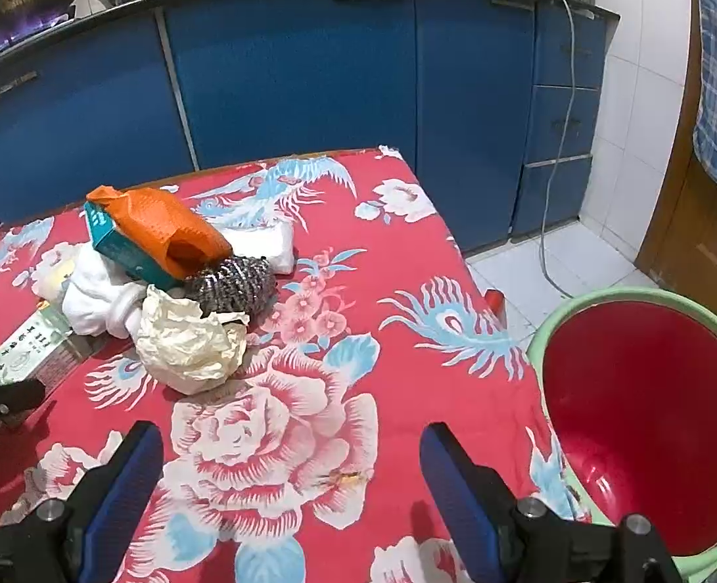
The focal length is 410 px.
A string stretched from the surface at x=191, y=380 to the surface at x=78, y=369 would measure 11 cm.
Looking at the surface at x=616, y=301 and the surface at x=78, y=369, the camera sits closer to the surface at x=78, y=369.
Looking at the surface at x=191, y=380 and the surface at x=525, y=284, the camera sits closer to the surface at x=191, y=380.
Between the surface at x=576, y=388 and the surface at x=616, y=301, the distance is 11 cm.
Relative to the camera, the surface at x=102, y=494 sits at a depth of 7 cm.
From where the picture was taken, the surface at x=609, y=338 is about 33 cm away.
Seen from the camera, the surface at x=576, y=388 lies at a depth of 37 cm.
